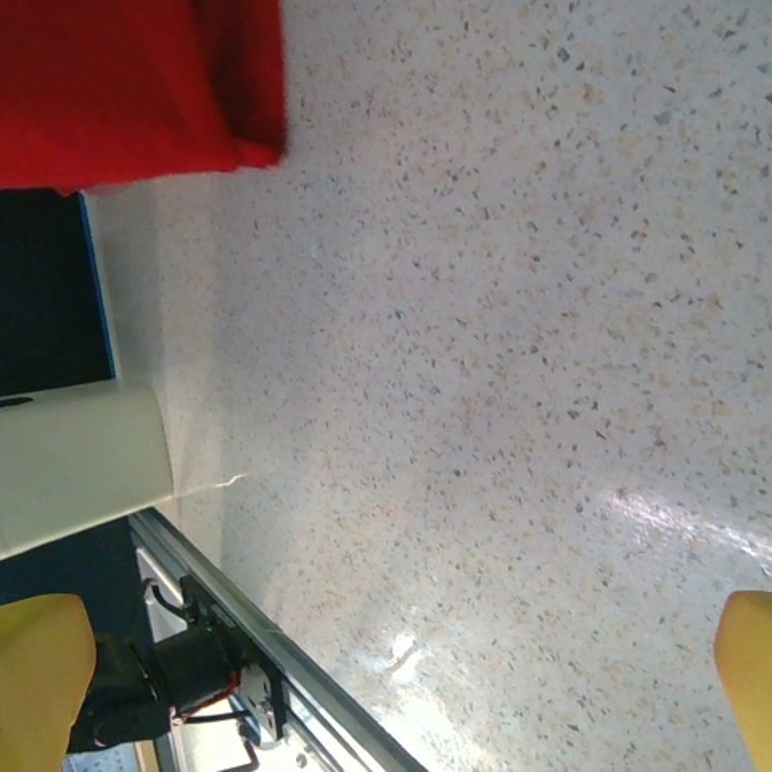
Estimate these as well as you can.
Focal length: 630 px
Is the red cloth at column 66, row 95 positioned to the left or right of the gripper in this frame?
Left
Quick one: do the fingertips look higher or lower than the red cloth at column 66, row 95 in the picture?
Lower
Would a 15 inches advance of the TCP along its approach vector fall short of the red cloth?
Nope
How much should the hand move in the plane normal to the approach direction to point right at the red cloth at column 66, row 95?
Left by 5.6 inches, up by 2.7 inches
